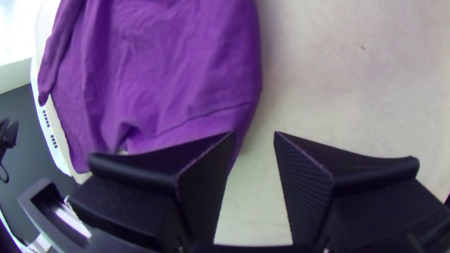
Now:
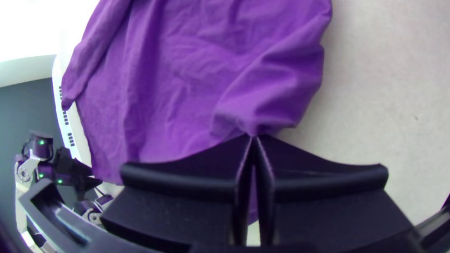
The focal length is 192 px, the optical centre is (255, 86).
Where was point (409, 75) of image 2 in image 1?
[343, 1]
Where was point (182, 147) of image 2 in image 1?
[127, 106]
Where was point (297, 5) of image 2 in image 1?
out of view
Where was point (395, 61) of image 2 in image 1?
out of view
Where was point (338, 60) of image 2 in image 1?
out of view
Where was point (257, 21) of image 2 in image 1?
out of view
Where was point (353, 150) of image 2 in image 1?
[292, 89]
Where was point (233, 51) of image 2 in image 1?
[165, 4]
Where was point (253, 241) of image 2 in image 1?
hidden
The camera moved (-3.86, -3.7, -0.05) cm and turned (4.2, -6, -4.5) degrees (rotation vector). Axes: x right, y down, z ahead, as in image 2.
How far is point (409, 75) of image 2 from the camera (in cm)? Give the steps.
Match in image 1: (343, 1)
Lens distortion: too large to triangulate
Estimated depth ≈ 10.9 cm
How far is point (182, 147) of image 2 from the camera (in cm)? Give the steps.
Match in image 1: (127, 106)
Lens distortion: too large to triangulate
Estimated depth ≈ 17.7 cm
